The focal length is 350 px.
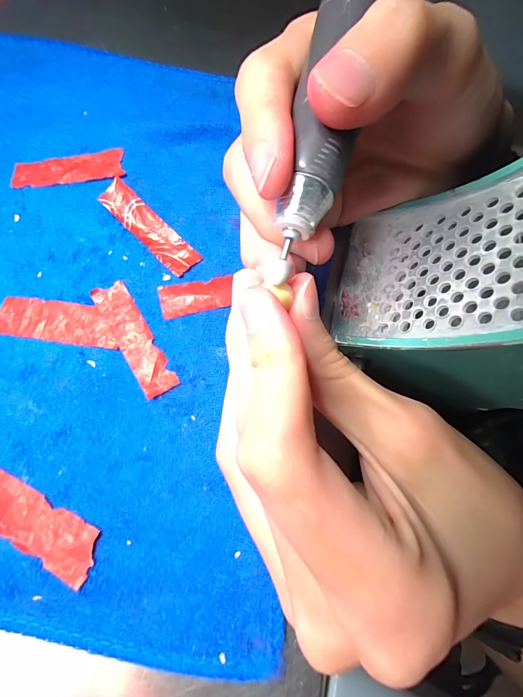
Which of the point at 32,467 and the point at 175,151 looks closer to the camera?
the point at 32,467

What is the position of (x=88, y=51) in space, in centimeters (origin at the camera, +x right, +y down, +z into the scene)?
(-10.6, -18.3, 20.7)

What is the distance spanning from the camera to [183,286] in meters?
0.168

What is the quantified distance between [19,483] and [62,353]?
0.183ft

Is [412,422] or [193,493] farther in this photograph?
[193,493]

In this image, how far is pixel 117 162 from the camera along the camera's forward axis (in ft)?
0.599

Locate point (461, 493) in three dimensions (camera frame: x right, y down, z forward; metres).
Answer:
(0.059, 0.043, 0.104)

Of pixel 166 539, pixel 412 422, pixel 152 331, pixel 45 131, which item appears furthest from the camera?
pixel 45 131

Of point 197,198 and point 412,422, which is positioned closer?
point 412,422

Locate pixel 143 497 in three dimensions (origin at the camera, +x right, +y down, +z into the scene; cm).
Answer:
(-4.9, 6.1, 14.6)

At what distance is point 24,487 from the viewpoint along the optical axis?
0.471 ft

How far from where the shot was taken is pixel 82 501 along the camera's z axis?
14.4cm

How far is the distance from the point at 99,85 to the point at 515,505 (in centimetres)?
28.1

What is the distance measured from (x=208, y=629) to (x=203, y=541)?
30 mm

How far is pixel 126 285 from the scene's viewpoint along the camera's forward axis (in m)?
0.168

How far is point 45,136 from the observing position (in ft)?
0.609

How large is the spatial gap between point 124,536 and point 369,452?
0.103 m

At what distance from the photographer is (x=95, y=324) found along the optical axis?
162 millimetres

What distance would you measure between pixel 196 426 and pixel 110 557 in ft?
0.192

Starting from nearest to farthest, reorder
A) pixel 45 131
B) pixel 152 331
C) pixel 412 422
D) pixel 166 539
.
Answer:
pixel 412 422 → pixel 166 539 → pixel 152 331 → pixel 45 131

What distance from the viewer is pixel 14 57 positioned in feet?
0.668

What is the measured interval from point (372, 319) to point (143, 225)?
0.121 metres

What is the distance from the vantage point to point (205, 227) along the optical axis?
178mm
